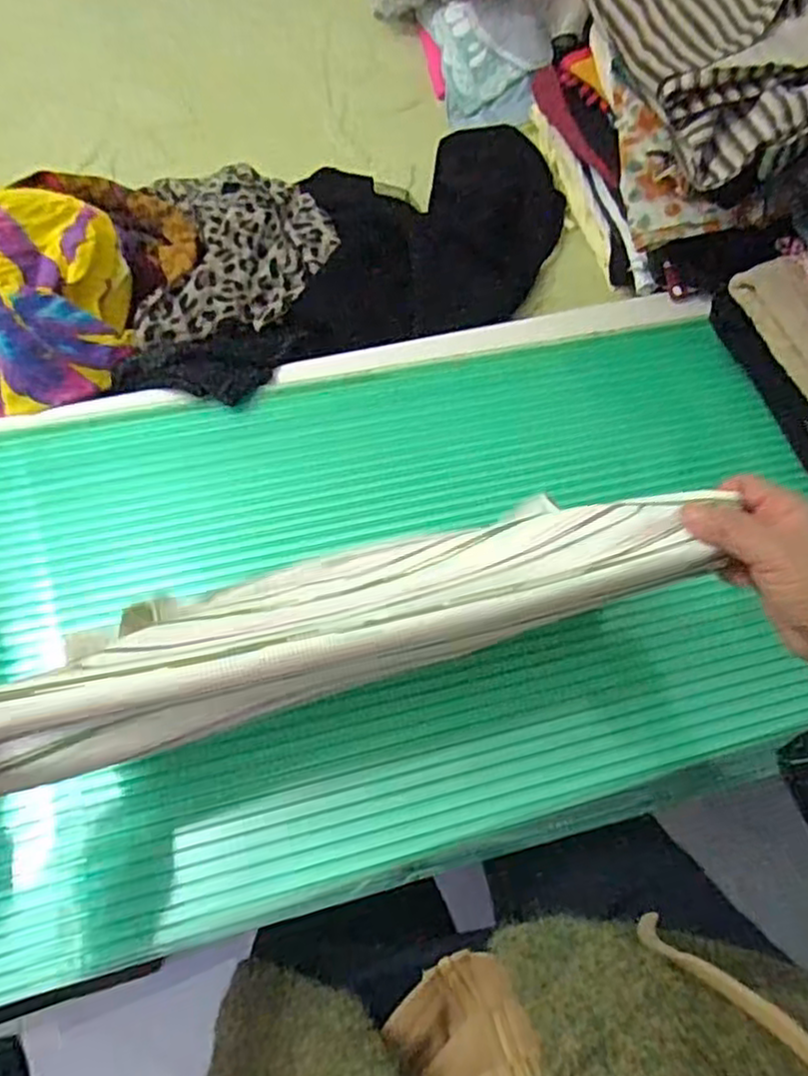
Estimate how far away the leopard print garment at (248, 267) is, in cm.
67.5
